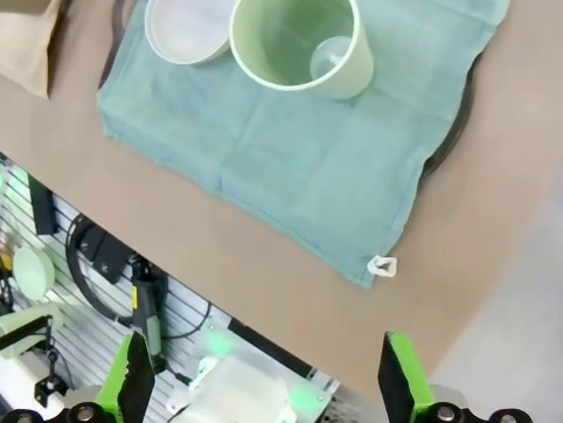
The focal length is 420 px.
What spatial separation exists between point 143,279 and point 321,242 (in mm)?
370

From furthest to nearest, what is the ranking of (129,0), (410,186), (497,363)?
(497,363)
(129,0)
(410,186)

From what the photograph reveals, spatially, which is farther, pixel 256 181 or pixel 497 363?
pixel 497 363

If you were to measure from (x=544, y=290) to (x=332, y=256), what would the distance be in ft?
3.532

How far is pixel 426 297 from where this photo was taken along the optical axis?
1.360 feet

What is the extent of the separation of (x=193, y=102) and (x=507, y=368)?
1.313 m

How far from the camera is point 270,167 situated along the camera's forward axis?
43.5 centimetres

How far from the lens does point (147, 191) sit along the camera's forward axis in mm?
513

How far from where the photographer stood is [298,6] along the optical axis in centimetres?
31.7

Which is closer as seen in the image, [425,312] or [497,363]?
[425,312]

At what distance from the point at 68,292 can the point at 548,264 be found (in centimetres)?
133.0

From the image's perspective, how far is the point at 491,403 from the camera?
1.247 metres

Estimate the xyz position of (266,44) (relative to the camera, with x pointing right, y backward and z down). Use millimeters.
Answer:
(-10, -318, -132)

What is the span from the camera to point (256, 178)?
1.430ft

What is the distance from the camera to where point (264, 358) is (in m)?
0.644

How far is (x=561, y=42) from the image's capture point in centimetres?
33.0

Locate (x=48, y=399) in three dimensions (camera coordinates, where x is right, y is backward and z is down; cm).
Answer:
(-53.4, -80.3, 42.8)

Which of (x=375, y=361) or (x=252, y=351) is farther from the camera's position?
(x=252, y=351)

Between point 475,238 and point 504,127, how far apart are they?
0.112 meters

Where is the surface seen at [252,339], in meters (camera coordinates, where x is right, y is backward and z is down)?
(-0.044, -0.648, 0.202)

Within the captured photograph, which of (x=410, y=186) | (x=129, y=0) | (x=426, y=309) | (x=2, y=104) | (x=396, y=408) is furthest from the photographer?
(x=2, y=104)

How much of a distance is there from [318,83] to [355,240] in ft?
0.630

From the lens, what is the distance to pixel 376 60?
0.389 metres
